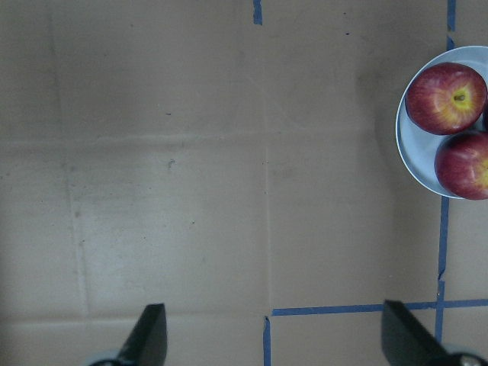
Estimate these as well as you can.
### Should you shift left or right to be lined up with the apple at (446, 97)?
right

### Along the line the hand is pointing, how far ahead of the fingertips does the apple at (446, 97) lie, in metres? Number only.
0.225

